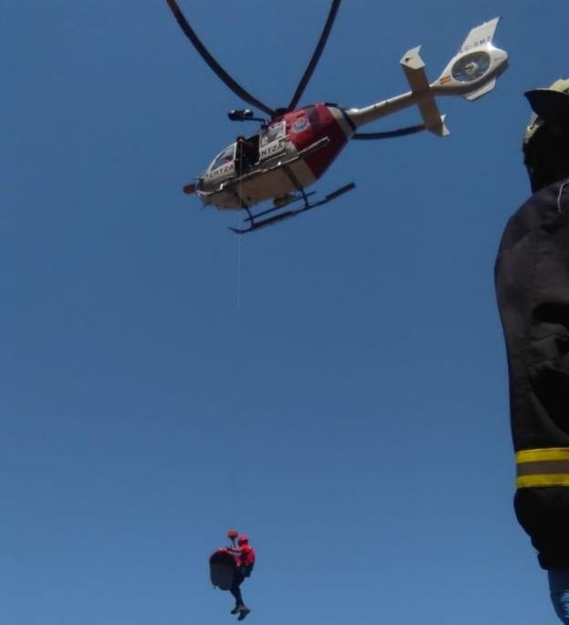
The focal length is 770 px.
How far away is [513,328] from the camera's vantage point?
6.64ft

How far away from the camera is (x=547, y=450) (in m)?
1.80

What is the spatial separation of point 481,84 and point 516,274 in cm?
1480

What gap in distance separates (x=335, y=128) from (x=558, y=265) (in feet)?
48.4

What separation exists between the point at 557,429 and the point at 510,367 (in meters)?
0.22

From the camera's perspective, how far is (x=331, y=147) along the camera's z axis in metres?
16.0

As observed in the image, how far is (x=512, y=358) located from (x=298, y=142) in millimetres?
14111

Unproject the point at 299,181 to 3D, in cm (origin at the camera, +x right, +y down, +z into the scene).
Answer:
(30, -266, 1554)

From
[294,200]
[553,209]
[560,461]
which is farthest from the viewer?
[294,200]

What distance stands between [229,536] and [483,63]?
35.0 ft

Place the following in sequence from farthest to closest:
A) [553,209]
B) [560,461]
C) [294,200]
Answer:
1. [294,200]
2. [553,209]
3. [560,461]

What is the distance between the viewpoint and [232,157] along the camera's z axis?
16328mm

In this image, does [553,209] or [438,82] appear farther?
[438,82]

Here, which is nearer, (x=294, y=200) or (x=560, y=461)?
(x=560, y=461)

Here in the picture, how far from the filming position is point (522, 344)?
1.97 metres

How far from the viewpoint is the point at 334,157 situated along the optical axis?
1622 cm

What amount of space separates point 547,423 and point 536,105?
99 centimetres

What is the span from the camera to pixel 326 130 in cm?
1609

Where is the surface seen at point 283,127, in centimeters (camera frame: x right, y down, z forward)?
(-3, -392, 1625)

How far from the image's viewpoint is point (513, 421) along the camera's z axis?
1.94 metres

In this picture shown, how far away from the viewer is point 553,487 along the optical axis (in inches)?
69.5

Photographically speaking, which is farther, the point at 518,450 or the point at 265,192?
the point at 265,192

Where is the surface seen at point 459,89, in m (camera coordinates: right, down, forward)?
(3.63, -4.62, 15.95)
